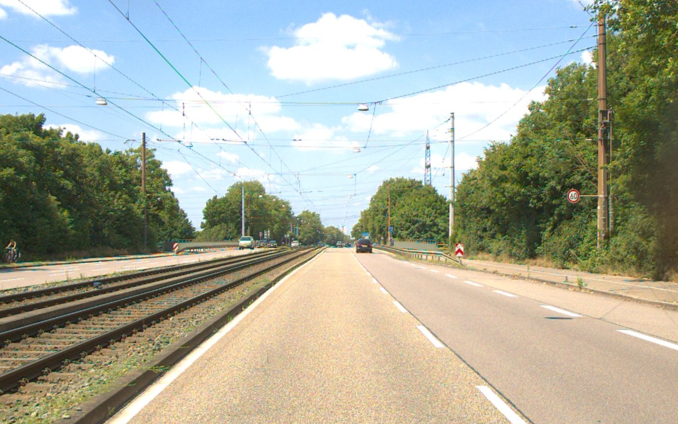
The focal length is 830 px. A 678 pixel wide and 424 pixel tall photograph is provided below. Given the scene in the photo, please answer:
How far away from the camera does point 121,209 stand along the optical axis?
7678 centimetres

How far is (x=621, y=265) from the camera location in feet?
113

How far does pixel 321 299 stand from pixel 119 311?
5535 mm

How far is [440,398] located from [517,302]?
45.2 feet

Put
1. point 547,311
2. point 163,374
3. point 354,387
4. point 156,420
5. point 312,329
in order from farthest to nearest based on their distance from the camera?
point 547,311 > point 312,329 > point 163,374 > point 354,387 > point 156,420

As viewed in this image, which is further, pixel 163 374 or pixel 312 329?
pixel 312 329

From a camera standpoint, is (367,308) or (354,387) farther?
(367,308)

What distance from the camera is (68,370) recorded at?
977 cm

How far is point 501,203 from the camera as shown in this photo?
167ft

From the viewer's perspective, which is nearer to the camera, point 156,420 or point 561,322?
point 156,420

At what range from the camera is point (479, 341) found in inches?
497

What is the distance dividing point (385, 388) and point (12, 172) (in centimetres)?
5443

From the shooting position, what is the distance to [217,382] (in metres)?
8.81

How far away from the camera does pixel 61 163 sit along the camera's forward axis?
6998 centimetres

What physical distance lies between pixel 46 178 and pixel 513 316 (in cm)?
5947

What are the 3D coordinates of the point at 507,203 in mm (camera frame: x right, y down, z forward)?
(10813, -505, 53231)

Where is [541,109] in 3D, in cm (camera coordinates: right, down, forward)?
(1163, -560, 4787)

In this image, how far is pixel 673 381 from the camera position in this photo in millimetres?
9327

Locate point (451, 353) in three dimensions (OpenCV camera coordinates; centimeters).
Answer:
(153, 184, 1130)

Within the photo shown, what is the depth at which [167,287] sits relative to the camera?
85.3 ft

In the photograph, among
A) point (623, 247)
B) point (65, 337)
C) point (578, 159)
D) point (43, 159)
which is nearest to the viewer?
point (65, 337)

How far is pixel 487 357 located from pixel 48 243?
57433 millimetres

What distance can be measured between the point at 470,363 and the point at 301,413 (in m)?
3.76
